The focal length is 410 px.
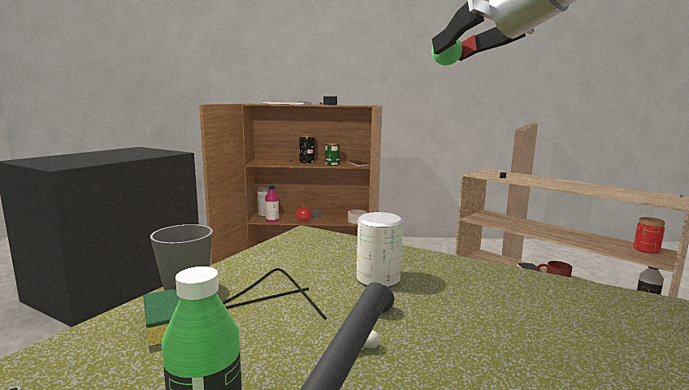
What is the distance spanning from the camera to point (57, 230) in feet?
6.914

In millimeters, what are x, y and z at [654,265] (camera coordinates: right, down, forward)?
(948, 215, 1257)

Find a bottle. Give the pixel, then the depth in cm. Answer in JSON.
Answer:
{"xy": [201, 337], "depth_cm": 29.8}

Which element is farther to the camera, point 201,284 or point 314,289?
point 314,289

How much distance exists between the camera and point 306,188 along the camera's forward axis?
7.505 ft

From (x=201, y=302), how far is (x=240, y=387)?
0.086 meters

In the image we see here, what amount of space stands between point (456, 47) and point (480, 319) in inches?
14.66

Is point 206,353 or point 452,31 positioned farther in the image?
point 452,31

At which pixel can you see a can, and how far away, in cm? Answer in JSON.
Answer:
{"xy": [379, 249], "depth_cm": 64.6}

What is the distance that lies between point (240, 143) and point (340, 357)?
182.1 centimetres

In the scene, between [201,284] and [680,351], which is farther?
[680,351]

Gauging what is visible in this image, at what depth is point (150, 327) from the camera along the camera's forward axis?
0.497m

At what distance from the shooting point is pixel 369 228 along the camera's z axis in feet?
2.116

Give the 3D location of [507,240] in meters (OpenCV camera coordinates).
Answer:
(0.909, 0.252, 2.292)

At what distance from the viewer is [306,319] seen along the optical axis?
1.867 ft

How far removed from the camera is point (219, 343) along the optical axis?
11.97 inches

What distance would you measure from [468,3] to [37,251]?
2.617 m

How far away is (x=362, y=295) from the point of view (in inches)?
13.43

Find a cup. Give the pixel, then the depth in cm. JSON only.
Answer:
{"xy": [180, 252], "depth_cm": 58.7}

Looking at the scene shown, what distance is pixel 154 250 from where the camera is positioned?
599 millimetres
